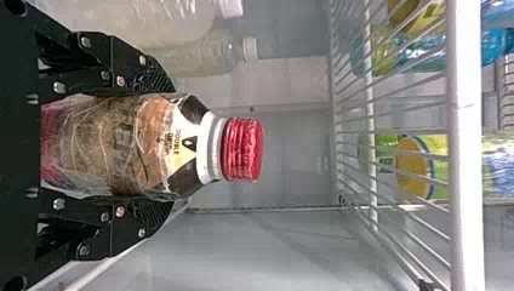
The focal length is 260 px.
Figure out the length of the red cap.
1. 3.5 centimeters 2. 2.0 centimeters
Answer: 1. 3.5 centimeters
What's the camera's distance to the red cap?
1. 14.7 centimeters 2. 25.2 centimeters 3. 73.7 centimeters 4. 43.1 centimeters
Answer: 1. 14.7 centimeters
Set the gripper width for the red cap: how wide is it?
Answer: 2.3 centimeters
